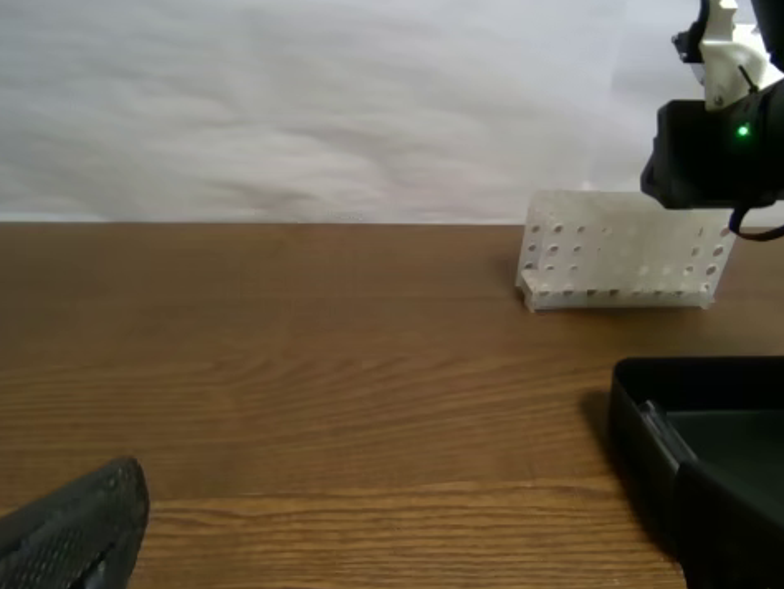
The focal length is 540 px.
How far left/right must the TCP travel to sit in line with the rack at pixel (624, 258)? Answer: right by 18 cm
Is the tray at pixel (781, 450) leftward or rightward of the gripper? Answer: right
What forward advance puts the fingertips level with the tray? Answer: 20 cm
If I'm looking through this camera, how far away is the rack? Answer: 47 cm
